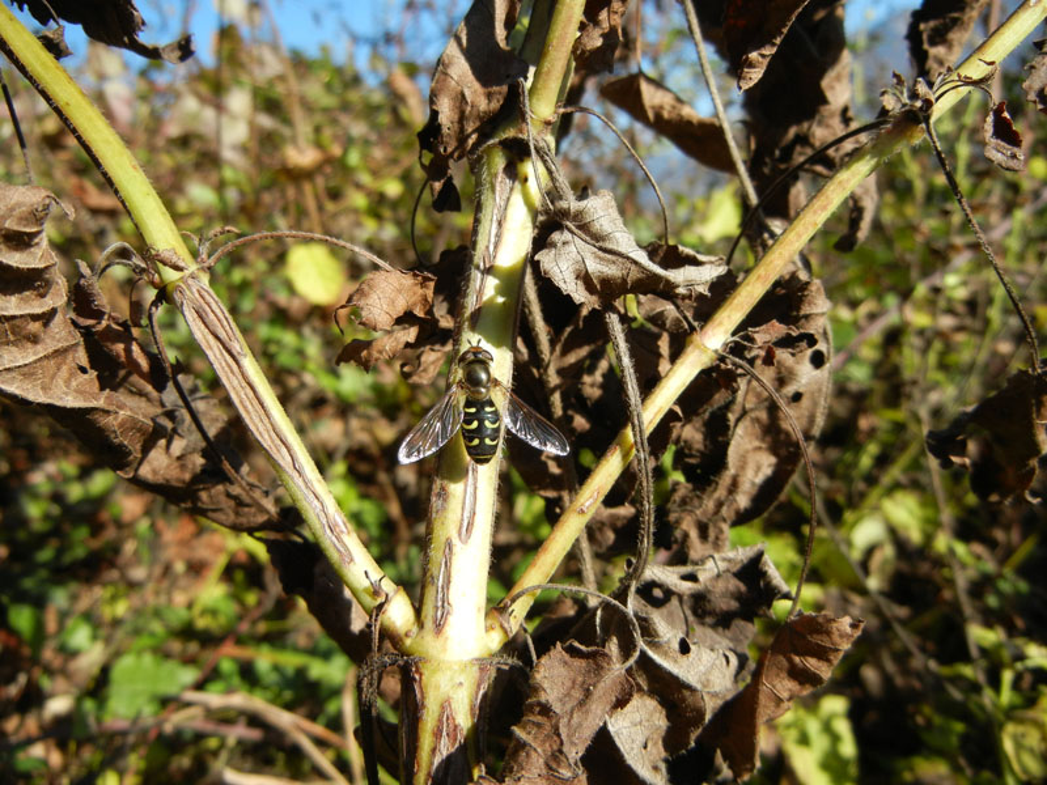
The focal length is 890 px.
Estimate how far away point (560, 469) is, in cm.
11.7
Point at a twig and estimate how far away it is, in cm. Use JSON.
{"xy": [640, 450], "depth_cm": 9.5}
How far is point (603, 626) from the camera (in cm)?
10.5
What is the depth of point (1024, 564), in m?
0.25
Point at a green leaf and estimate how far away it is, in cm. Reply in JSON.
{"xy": [144, 683], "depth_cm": 20.7}
